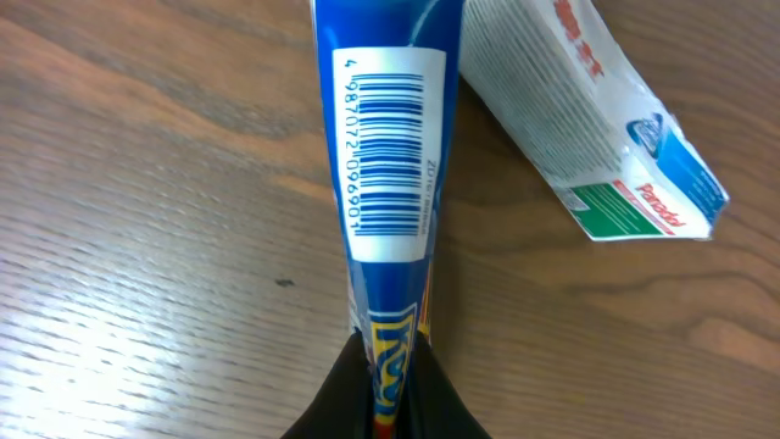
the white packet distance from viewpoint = 0.13 metres
